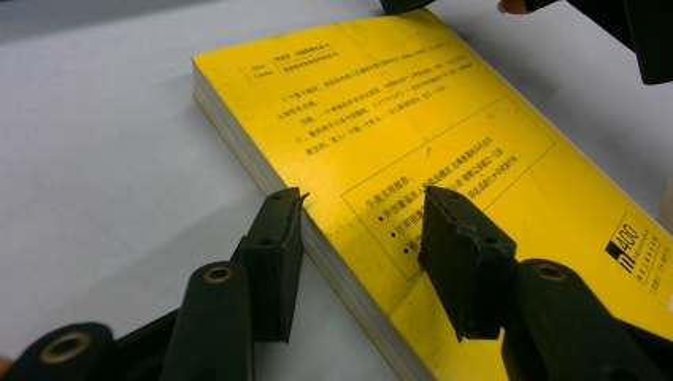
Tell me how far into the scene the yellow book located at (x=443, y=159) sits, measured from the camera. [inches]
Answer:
5.0 inches
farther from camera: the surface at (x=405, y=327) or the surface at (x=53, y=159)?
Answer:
the surface at (x=53, y=159)
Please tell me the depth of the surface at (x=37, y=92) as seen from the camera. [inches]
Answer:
4.7 inches
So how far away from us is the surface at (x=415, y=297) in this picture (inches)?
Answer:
3.6 inches
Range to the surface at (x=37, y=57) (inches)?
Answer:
4.9 inches
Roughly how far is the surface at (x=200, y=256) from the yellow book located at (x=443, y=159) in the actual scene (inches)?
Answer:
3.6 inches
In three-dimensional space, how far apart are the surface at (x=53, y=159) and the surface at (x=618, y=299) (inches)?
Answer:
7.7 inches
